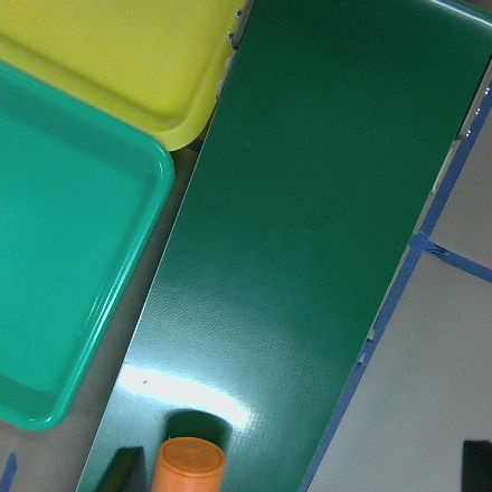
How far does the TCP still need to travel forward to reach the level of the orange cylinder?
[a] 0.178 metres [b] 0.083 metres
[a] 0.178 metres
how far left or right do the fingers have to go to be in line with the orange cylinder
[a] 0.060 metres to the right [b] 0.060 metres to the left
[b] 0.060 metres to the left
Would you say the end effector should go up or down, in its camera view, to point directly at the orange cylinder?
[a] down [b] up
[a] down
